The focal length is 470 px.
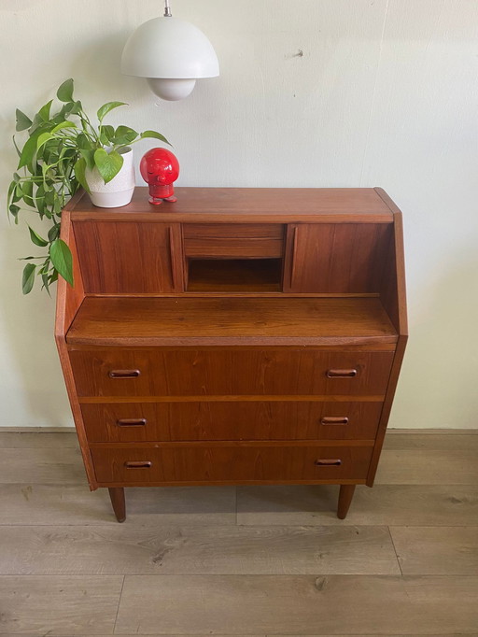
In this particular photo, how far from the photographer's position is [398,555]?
61.5 inches

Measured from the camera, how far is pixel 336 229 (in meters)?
1.31

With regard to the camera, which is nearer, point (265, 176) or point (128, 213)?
point (128, 213)

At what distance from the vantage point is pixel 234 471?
1.51 meters

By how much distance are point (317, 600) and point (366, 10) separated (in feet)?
5.58

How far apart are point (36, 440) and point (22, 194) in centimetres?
114

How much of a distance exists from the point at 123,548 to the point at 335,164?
4.68 ft

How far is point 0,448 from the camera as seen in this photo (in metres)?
1.93

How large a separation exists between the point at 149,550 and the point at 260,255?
1.04 metres

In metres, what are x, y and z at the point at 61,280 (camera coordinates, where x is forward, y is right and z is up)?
(1.23, -0.46, 0.10)

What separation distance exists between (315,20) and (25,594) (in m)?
1.87

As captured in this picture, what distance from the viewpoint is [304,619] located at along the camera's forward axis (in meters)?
1.39

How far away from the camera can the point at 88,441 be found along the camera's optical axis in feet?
4.65

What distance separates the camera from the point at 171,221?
1280 mm

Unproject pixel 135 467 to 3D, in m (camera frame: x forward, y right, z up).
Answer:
(1.49, -0.32, -0.47)

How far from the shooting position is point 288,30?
1313 millimetres

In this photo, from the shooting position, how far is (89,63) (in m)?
1.35

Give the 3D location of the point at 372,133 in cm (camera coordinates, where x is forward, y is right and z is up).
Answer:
(145, 41, 57)

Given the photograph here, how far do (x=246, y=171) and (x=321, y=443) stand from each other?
0.88 meters
